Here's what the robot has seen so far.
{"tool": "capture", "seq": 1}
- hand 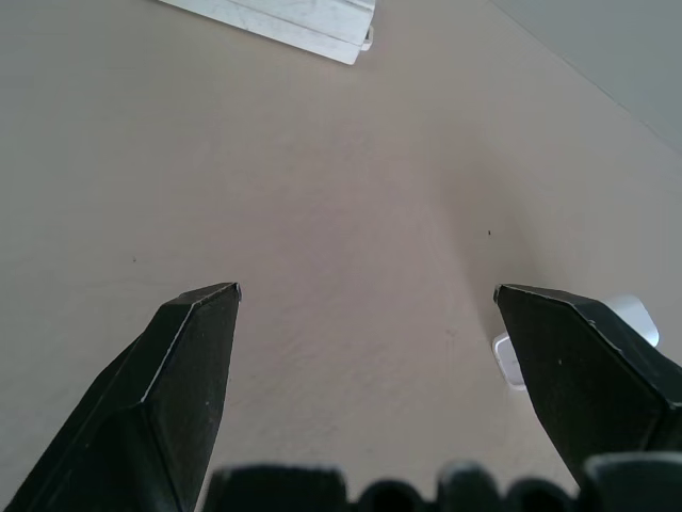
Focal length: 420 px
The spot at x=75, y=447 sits 55 millimeters from the camera.
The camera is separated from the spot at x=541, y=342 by 83 millimeters.
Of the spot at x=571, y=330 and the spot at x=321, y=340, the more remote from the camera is the spot at x=321, y=340.
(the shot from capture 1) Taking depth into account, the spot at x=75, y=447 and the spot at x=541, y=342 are 81 millimeters apart.
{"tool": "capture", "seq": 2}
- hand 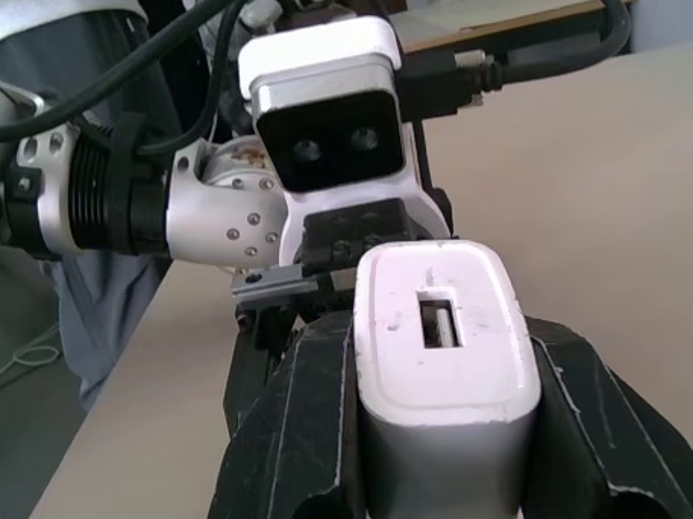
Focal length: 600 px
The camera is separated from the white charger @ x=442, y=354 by 74 millimeters.
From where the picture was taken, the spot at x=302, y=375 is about 71 millimeters away.
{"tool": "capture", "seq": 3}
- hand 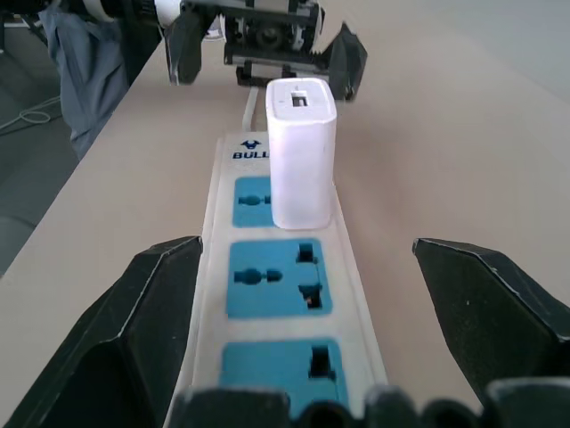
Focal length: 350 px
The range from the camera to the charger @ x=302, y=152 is 126 millimeters.
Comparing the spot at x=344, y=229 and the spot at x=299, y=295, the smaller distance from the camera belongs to the spot at x=299, y=295.
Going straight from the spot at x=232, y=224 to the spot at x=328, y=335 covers 62 millimeters.
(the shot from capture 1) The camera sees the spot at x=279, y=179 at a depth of 202 millimeters.
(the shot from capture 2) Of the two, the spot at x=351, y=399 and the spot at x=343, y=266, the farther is the spot at x=343, y=266.
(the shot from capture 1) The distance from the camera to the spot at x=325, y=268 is 194 millimeters.
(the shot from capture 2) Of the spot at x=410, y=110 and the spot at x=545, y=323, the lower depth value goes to the spot at x=545, y=323.
